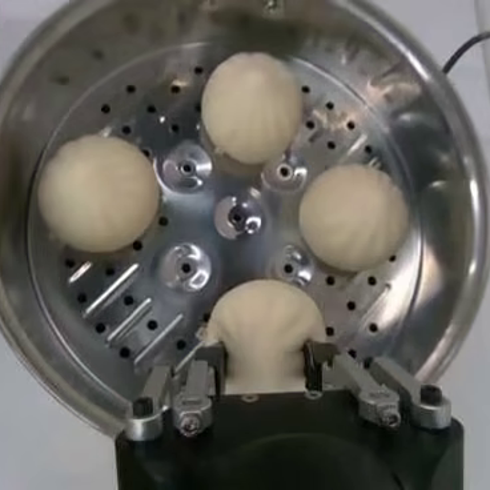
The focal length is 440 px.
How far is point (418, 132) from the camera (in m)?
0.30
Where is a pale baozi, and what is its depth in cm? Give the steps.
Pixel: (99, 189)
Edge pixels: (56, 235), (139, 152)
Span in the image = sqrt((139 - 56)^2 + (235 - 152)^2) = 117 px
Real span ≈ 7.3 cm
Distance from the camera = focal length * real span / span in the image = 440 * 7.3 / 117 = 27.5 cm
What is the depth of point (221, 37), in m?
0.32
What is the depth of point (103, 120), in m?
0.31
